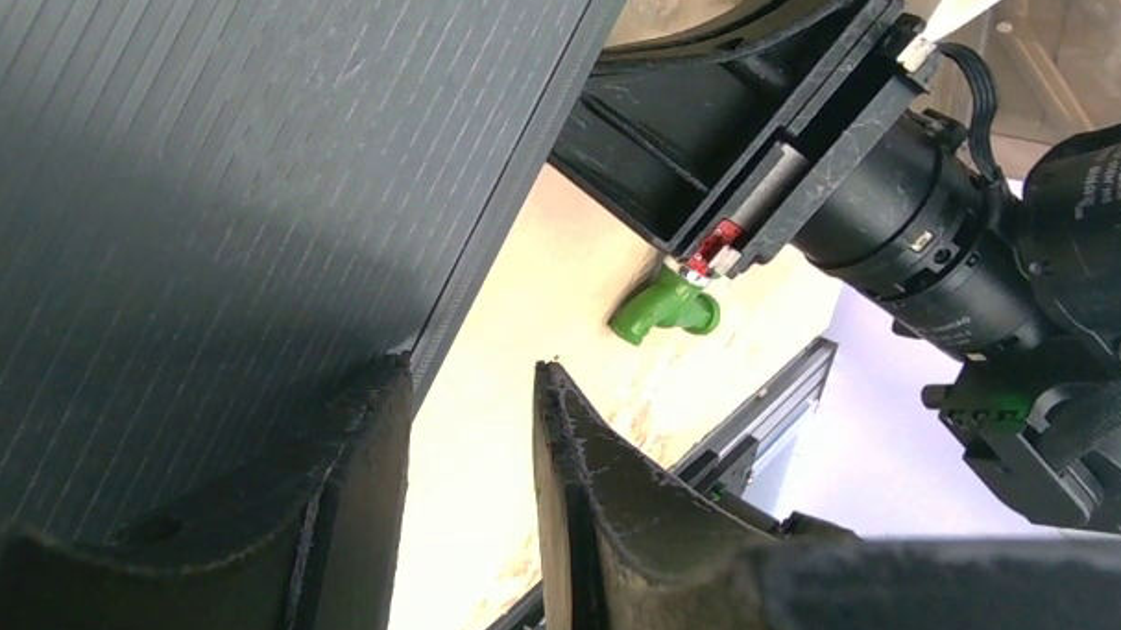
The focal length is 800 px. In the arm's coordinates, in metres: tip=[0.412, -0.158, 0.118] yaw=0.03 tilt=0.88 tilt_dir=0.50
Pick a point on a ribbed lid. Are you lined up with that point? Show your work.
Ribbed lid: at (85, 71)
Where the gripper would land if lowered straight down: (426, 348)
Gap right in the image ≈ -0.052 m
Gap up in the image ≈ 0.066 m
Image right, in the arm's axes = (cos(yaw), sin(yaw)) = (cos(0.03), sin(0.03)) = (1.000, 0.030)
Image up, in the arm's axes = (-sin(yaw), cos(yaw)) = (-0.030, 1.000)
Move = gap right × image right + gap up × image up = -0.052 × (1.000, 0.030) + 0.066 × (-0.030, 1.000) = (-0.054, 0.064) m
New position = tip + move = (0.412, -0.158) + (-0.054, 0.064) = (0.358, -0.094) m
Distance to move = √((-0.054)² + 0.064²) = 0.084 m
Lined up (within 0.02 m)? 0.084 ≥ 0.02, so no
